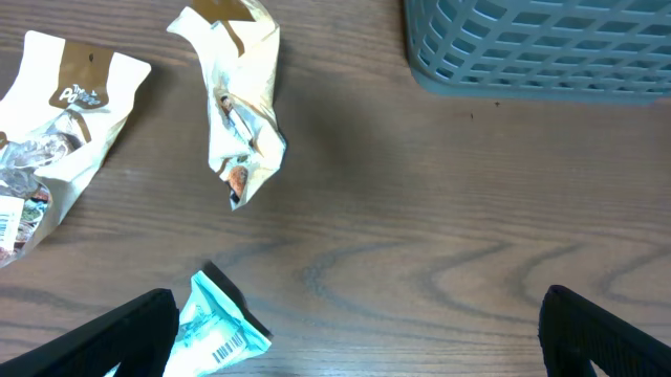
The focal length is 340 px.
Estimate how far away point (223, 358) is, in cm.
26.7
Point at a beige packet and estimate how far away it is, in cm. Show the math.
Location: (66, 104)
Opposite edges: (9, 261), (90, 46)
Span in the image = sqrt((90 - 9)**2 + (261 - 46)**2) = 230 px
Physical span ~ 20.1 cm
Depth = focal length * physical span / span in the image = 340 * 20.1 / 230 = 29.7 cm
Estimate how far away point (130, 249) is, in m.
0.303
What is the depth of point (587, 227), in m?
0.364
